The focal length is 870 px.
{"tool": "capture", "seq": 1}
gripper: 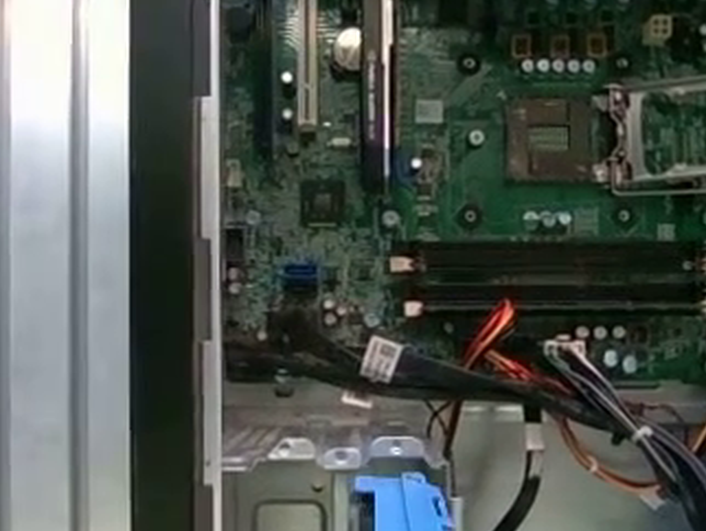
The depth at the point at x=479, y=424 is 43.2cm.
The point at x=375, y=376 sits 35.1cm from the camera.
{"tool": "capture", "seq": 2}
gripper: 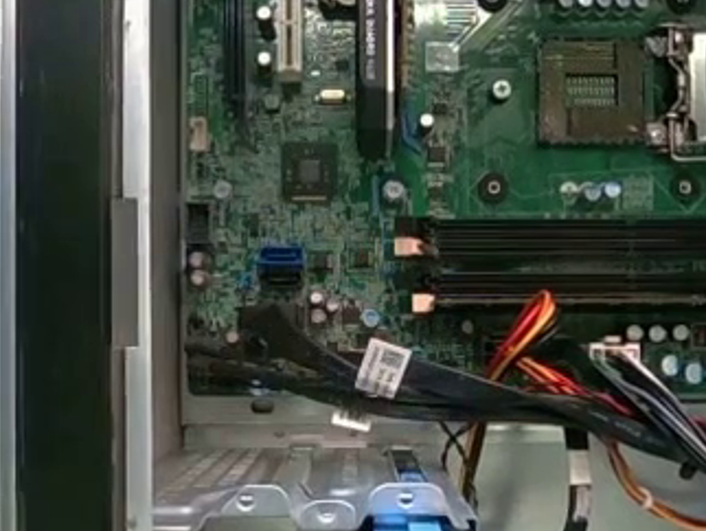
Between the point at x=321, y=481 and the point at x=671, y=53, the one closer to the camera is the point at x=321, y=481.
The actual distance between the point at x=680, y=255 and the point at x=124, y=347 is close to 23.0cm.
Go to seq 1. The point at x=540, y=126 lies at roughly 42.9cm from the camera.
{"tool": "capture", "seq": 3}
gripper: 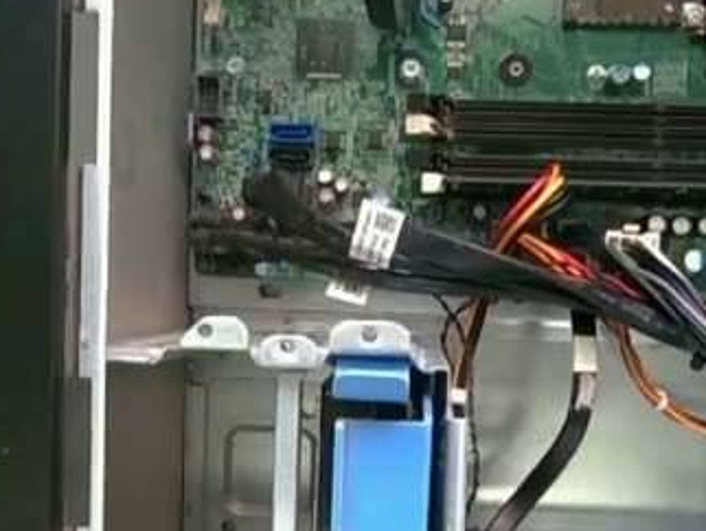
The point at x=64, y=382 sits 18.0cm from the camera.
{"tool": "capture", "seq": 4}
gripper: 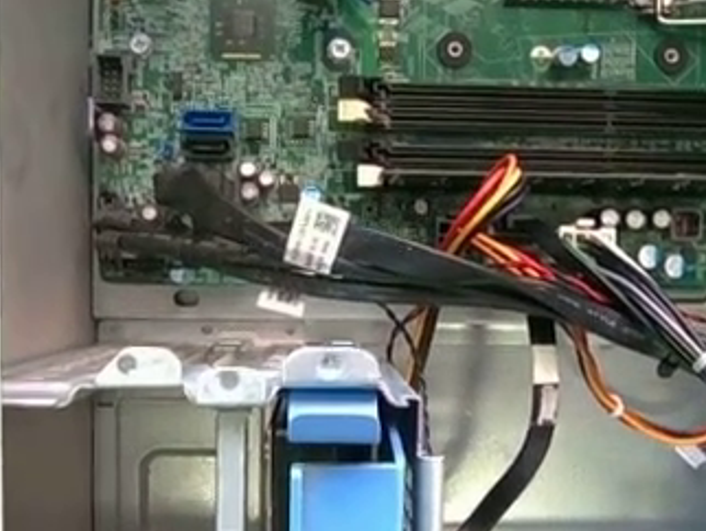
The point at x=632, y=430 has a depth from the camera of 31.7cm.
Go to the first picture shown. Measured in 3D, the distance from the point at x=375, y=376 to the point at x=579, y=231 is 13.9cm.
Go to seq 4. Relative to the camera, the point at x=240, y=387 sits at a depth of 15.4cm.
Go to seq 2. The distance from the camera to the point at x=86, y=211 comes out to 18.2cm.
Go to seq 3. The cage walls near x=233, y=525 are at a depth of 34.3cm.
